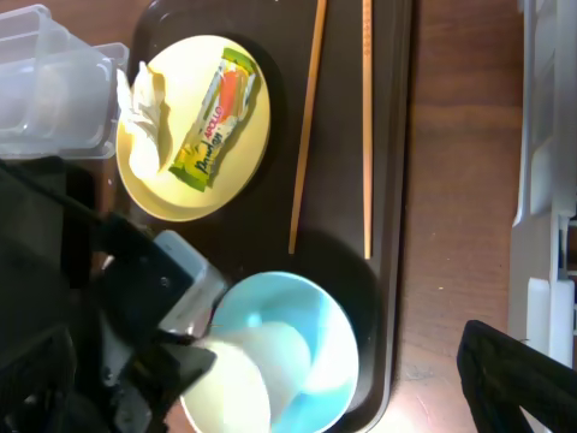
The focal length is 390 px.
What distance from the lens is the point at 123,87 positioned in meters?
0.40

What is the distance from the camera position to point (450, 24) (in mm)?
307

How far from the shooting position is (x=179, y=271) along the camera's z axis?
0.19m

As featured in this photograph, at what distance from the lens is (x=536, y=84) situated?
0.773 feet

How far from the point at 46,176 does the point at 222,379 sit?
344 millimetres

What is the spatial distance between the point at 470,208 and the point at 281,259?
152 mm

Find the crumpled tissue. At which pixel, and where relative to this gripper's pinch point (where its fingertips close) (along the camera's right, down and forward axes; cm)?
(144, 114), offset (-13.8, -13.7, 28.9)

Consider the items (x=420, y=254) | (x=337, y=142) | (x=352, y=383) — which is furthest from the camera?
(x=337, y=142)

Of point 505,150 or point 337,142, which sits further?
point 337,142

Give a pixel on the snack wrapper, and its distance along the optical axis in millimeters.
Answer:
(218,126), 371 millimeters

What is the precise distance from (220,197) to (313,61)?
5.79 inches

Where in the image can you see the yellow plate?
(237, 181)

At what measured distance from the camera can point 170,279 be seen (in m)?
0.18

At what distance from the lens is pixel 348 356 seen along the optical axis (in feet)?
0.97

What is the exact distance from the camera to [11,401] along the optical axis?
7.0 cm

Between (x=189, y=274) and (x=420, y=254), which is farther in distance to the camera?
(x=420, y=254)

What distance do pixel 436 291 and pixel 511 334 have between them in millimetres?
52

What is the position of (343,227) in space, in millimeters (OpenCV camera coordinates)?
(44, 9, 322)

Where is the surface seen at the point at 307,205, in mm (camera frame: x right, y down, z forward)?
(15, -10, 336)

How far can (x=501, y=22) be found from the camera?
293mm
